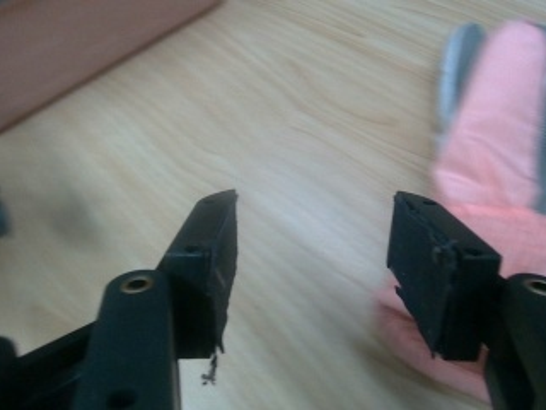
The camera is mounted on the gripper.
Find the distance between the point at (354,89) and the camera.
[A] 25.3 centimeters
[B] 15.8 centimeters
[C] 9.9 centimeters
A
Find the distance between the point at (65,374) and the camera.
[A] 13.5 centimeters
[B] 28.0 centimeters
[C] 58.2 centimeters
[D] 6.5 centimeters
D
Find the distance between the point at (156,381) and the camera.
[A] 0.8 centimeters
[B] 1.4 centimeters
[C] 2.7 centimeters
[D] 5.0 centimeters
D
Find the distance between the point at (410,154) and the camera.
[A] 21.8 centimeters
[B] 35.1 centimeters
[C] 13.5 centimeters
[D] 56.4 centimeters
A
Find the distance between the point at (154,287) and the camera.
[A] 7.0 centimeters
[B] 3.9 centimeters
A
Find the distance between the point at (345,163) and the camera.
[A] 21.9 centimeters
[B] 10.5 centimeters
A
